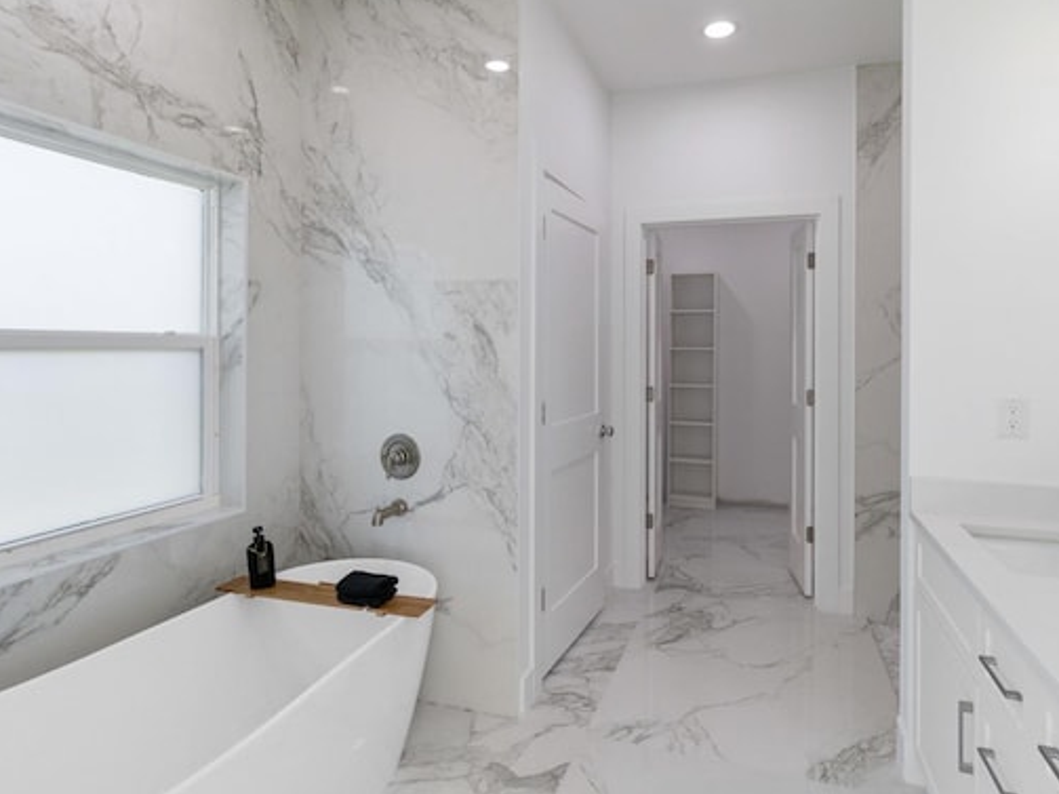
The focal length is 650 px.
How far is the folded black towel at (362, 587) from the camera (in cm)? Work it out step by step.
Endpoints: (335, 585), (397, 593)
Real size: about 20.2 cm
Size in the image = sqrt((397 - 335)^2 + (593 - 585)^2) = 63 px
Depth = focal length * real size / size in the image = 650 * 20.2 / 63 = 208.4 cm
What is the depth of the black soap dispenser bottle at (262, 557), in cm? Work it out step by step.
Endpoints: (257, 526), (263, 589)
Real size: about 21.5 cm
Size in the image = sqrt((263 - 257)^2 + (589 - 526)^2) = 63 px
Depth = focal length * real size / size in the image = 650 * 21.5 / 63 = 221.8 cm
